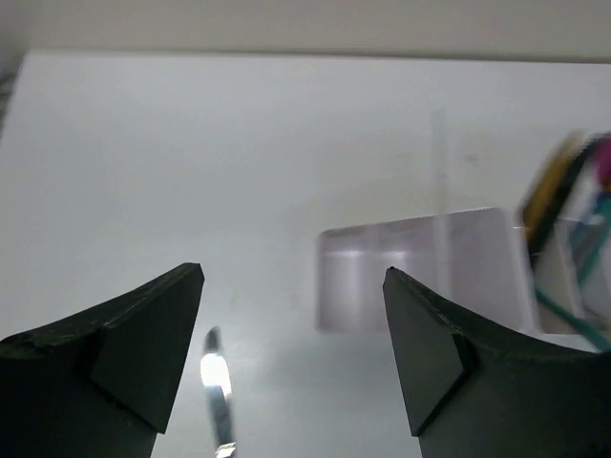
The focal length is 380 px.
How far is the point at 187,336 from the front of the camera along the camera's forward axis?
0.134 m

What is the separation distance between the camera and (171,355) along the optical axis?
11.8cm

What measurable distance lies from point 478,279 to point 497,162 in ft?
0.732

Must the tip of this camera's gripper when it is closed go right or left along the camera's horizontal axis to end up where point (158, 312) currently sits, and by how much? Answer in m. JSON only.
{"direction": "left", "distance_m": 0.036}

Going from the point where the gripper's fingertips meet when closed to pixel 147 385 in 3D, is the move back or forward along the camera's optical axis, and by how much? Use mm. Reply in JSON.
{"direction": "back", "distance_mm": 48}

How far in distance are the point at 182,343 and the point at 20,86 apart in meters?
0.530

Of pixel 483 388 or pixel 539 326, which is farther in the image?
pixel 539 326

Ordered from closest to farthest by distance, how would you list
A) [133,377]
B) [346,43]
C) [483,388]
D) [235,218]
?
1. [483,388]
2. [133,377]
3. [235,218]
4. [346,43]

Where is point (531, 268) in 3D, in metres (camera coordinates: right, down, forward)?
(0.187, 0.030, 0.307)

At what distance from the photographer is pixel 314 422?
0.357 m

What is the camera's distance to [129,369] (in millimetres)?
91

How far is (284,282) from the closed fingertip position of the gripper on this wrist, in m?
0.252

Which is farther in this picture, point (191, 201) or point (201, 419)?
point (191, 201)

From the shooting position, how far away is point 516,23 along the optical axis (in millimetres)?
439

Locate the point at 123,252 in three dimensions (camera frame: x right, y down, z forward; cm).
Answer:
(-20.0, 2.2, 41.1)

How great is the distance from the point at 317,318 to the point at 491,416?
0.328m

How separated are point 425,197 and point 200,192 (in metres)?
0.257

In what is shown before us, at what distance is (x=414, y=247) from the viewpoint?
30.8 cm

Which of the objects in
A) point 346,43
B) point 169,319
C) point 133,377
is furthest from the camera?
point 346,43

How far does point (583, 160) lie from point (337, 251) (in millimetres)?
226

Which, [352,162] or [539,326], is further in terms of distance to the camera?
[352,162]

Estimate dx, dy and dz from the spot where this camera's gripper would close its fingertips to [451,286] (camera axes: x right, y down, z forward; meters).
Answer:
(0.115, 0.024, 0.131)

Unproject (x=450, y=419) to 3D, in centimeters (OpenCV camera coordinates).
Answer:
(3.1, 4.1, 8.1)

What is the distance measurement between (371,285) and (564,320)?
0.548ft

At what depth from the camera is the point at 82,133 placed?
45.8cm

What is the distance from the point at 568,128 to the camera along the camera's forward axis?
0.452m

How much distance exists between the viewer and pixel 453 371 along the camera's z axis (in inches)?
3.09
